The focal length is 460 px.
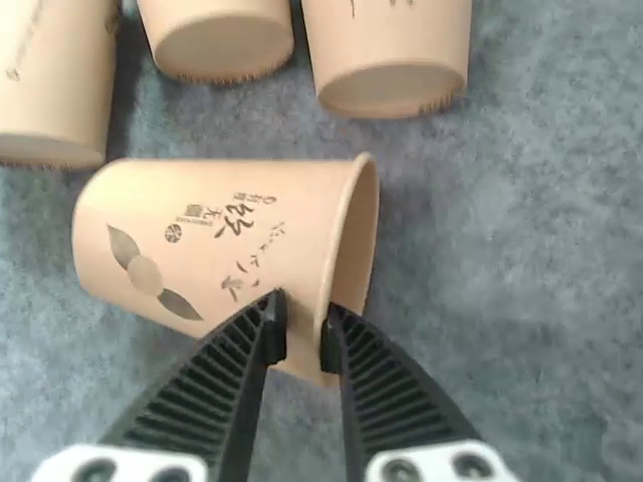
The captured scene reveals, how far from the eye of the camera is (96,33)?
0.180 meters

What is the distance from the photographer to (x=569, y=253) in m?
0.174

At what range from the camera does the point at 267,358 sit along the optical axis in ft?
0.377

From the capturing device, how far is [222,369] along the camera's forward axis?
0.099 meters

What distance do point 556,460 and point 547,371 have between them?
0.033 metres

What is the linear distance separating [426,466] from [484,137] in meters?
0.142

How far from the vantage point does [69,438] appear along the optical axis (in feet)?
0.601

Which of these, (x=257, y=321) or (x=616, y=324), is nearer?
(x=257, y=321)

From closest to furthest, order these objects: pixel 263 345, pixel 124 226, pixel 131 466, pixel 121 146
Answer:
1. pixel 131 466
2. pixel 263 345
3. pixel 124 226
4. pixel 121 146

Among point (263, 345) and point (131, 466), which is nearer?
point (131, 466)

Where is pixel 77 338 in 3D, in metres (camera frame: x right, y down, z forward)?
(-0.100, 0.043, 0.192)

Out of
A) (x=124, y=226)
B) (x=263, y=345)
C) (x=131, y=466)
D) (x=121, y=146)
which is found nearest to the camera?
(x=131, y=466)

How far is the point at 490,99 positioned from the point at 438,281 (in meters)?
0.077

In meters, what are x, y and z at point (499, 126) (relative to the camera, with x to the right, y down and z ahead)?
(0.073, -0.044, 0.183)

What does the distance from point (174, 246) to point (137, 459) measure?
0.282 ft

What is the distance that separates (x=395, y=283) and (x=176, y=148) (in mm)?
112

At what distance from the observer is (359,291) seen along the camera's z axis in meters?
0.181

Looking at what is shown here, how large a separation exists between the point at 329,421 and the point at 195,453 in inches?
4.32

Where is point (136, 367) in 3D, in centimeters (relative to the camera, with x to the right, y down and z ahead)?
(-7.3, 5.3, 18.6)

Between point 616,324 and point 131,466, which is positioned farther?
point 616,324

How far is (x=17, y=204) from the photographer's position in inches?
8.03

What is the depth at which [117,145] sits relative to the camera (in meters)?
0.205

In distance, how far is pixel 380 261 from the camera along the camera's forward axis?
0.606ft
